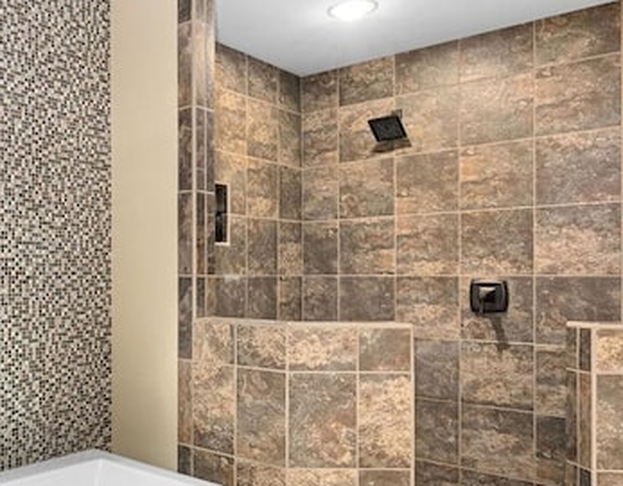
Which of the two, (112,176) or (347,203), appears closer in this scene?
(112,176)

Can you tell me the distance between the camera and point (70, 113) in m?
2.87

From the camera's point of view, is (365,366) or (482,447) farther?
(482,447)

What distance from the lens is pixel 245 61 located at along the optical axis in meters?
4.03

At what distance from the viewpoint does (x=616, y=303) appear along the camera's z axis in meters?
3.49

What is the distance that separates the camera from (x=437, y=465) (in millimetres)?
3897

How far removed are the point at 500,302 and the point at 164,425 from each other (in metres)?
1.88

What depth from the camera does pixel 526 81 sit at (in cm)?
377

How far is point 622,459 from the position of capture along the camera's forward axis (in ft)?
8.46

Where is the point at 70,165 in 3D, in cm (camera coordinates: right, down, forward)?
(-104, -34, 286)

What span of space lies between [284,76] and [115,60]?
148 cm

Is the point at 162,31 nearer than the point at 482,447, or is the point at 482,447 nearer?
the point at 162,31

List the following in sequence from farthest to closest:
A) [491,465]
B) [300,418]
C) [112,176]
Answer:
[491,465] > [112,176] > [300,418]

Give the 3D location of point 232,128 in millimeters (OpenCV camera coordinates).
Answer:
(-455, -647, 3881)

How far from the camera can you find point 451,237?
3919 millimetres

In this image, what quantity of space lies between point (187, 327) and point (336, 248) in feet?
5.51

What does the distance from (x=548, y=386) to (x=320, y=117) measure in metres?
2.05

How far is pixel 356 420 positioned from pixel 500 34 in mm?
2357

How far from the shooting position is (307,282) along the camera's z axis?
172 inches

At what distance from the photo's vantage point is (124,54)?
9.99 ft

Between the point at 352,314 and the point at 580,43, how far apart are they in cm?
185

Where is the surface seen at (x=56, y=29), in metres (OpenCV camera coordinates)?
(-1.09, -0.91, 2.84)

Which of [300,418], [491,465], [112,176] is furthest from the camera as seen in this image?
[491,465]
